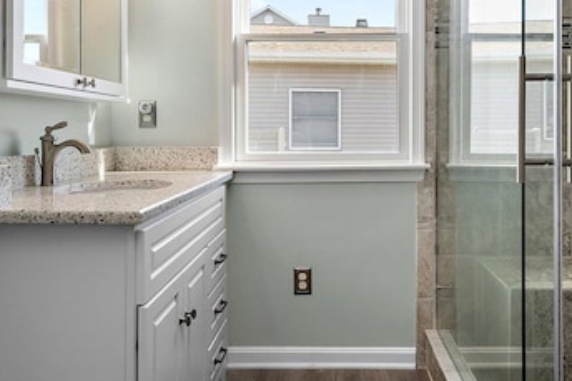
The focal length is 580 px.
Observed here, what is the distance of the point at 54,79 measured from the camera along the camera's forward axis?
1.93m

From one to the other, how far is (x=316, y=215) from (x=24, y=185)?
1203 mm

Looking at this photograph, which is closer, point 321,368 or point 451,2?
point 451,2

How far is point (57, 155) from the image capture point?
2.07 metres

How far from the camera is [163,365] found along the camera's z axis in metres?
1.67

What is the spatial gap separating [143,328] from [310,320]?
1293 mm

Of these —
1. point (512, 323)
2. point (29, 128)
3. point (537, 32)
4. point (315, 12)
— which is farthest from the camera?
point (315, 12)

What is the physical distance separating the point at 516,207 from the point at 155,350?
102 cm

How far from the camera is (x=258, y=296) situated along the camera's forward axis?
2.71 m

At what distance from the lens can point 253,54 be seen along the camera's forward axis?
8.81ft

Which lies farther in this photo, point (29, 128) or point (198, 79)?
point (198, 79)

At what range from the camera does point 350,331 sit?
2694mm

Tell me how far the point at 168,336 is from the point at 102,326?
0.24m

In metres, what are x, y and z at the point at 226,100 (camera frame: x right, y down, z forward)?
(-0.27, -0.42, 2.67)

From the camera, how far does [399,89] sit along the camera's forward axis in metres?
2.62

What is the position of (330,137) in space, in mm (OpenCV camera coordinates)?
(211, -253, 2704)

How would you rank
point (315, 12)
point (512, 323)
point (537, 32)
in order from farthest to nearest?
point (315, 12) → point (512, 323) → point (537, 32)

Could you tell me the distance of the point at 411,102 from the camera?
2.60 metres

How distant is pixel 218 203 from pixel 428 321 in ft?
3.60

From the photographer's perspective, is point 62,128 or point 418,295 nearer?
point 62,128

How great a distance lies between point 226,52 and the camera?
266 cm

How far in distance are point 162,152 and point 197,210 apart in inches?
29.7

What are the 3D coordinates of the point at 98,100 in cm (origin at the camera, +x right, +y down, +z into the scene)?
(-74, -37, 238)
